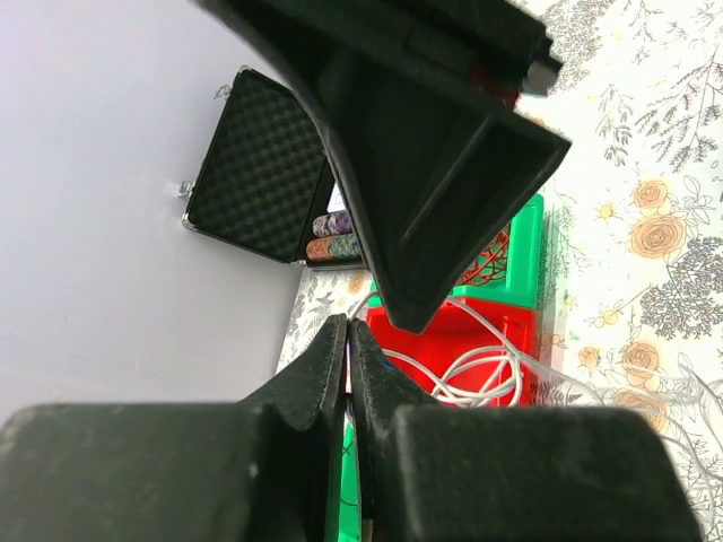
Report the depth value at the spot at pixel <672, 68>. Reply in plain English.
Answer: In this image, the depth of the spot at pixel <672, 68> is roughly 0.408m.
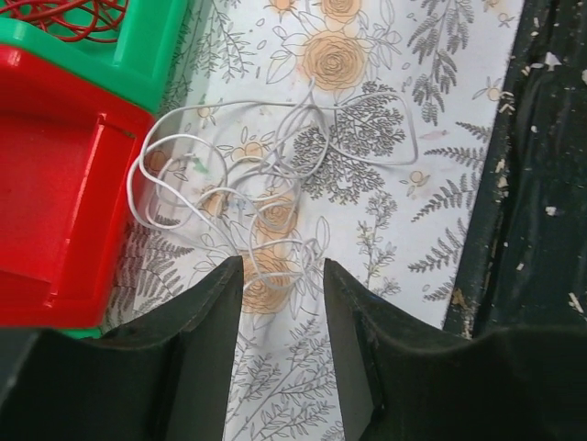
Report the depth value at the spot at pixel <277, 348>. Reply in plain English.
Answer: In this image, the depth of the spot at pixel <277, 348> is roughly 0.215m.
